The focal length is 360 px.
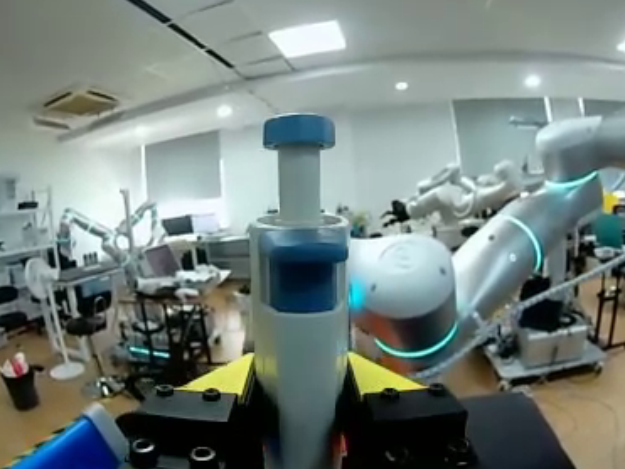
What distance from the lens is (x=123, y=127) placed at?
431.6 centimetres

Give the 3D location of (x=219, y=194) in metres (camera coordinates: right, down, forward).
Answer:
(-1.503, -0.640, 5.664)

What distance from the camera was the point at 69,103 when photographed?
10.233 feet

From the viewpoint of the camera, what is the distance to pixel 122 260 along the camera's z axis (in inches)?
101.20

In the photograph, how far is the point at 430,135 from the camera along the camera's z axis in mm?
4881

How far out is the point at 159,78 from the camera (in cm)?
319.7

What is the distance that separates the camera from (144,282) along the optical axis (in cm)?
186.6

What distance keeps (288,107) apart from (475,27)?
2798 mm

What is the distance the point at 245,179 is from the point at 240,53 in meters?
2.721

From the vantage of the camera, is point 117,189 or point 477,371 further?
point 117,189

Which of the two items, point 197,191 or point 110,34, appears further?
point 197,191

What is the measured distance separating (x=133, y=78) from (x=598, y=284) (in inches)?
217.11

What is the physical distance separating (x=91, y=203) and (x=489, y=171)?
6150mm

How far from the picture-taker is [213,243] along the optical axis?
546.9 cm

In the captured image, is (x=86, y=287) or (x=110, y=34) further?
(x=86, y=287)

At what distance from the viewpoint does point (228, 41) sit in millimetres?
2678

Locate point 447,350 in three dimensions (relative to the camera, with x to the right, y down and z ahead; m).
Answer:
(0.149, 0.127, 0.360)

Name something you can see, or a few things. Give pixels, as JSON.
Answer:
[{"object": "pipette", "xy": [299, 291]}]
